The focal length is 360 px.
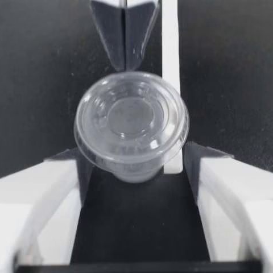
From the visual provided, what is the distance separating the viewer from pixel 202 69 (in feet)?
0.60

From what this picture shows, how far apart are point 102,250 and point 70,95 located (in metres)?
0.08

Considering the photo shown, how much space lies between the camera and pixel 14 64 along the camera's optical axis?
7.55 inches

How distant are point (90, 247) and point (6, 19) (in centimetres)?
13.4

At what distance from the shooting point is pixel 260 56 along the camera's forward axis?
0.18 metres

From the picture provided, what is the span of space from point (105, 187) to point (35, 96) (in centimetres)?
6.1

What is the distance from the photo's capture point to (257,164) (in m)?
0.16

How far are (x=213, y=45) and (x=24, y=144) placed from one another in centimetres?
10.8

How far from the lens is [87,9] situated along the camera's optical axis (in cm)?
20.3

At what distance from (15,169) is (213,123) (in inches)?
3.72

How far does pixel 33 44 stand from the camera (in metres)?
0.20

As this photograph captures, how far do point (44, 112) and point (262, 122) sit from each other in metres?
0.10

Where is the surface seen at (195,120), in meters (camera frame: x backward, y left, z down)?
(-0.173, -0.028, -0.008)

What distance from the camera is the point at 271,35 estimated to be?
0.619ft

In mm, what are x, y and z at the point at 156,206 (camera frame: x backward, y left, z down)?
(-158, -9, 30)

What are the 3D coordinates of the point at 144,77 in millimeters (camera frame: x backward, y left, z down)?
(-125, -3, -20)

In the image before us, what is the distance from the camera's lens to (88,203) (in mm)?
161

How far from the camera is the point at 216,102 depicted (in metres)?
0.18
